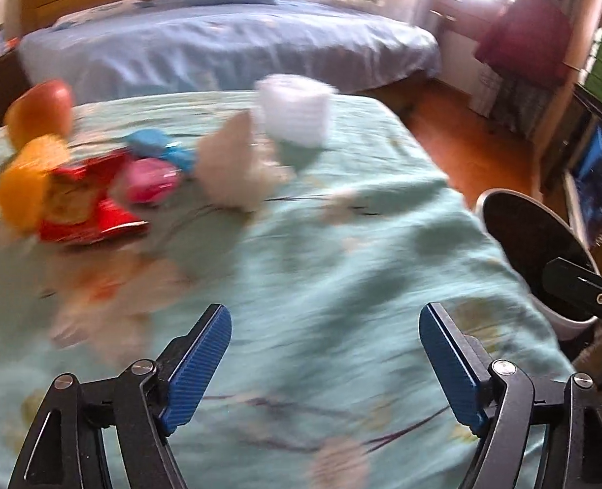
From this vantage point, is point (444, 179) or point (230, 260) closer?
point (230, 260)

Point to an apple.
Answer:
(42,111)

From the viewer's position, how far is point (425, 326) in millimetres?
105

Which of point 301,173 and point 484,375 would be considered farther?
point 301,173

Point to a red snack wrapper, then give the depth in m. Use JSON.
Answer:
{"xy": [86, 209], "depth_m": 0.161}

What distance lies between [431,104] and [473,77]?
64.8 centimetres

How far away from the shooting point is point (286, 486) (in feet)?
0.338

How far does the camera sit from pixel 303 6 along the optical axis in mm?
1392

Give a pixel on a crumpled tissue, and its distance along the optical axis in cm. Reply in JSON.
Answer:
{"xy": [234, 169], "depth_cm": 19.2}

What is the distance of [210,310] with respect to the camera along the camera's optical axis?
4.28 inches

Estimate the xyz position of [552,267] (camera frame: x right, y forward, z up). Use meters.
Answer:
(0.138, 0.126, -0.015)

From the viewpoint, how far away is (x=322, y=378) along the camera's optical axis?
0.141 metres

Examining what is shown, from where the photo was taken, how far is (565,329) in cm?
19.1

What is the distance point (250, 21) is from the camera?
21.14 inches

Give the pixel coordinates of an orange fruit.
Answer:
[26,189]

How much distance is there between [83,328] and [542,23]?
235.0 centimetres

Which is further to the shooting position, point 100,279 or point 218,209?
point 218,209

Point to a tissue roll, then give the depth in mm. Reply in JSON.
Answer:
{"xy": [295, 113], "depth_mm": 255}

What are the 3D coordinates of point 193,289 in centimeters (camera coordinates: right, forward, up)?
(-6.2, 16.8, -2.6)

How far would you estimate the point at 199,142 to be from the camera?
20.5 cm

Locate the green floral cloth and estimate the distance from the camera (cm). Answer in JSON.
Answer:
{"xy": [337, 248], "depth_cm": 19.9}

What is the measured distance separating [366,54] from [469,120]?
1344 mm

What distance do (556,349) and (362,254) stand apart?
16.6 cm
